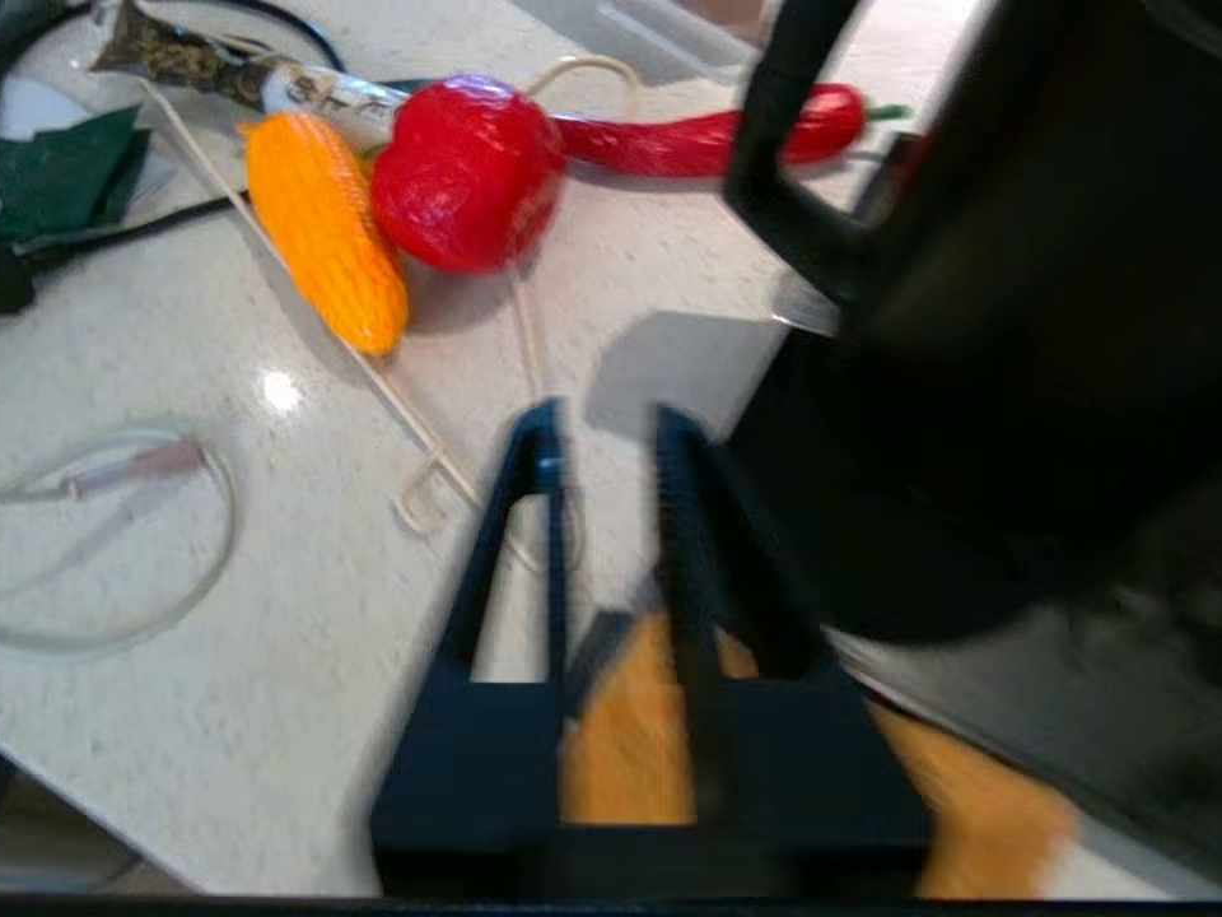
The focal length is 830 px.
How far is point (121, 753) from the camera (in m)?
0.29
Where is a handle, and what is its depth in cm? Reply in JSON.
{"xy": [815, 237], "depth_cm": 28.9}
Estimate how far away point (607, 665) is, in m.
0.27
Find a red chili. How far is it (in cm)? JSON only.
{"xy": [679, 148], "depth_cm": 37.4}
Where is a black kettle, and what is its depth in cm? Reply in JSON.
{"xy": [1086, 278], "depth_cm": 21.6}
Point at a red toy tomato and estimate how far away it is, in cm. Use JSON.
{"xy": [469, 163], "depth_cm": 30.7}
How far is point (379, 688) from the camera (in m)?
0.29
